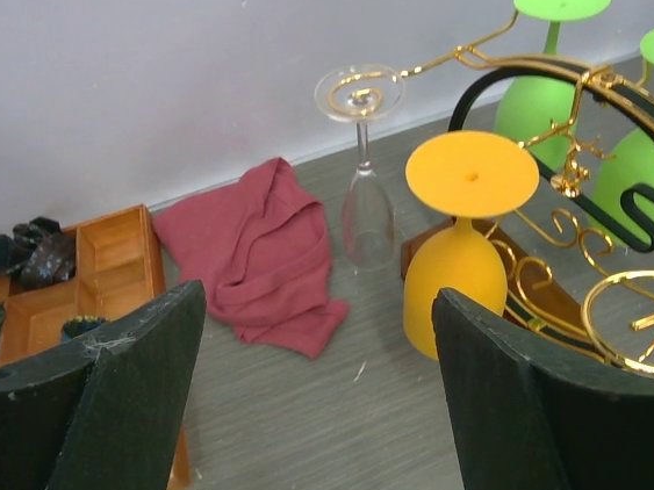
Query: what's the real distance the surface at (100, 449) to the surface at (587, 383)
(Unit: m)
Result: Approximately 0.083 metres.
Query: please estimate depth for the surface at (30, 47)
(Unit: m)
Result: The surface at (30, 47) sits about 0.469 metres away.
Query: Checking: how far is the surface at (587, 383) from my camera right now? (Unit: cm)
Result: About 7.1 centimetres from the camera.
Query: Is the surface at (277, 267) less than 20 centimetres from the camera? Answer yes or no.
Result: no
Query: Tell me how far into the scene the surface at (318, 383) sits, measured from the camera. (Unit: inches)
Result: Close to 18.9 inches.
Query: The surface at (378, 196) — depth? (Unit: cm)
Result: The surface at (378, 196) sits about 43.1 centimetres away.
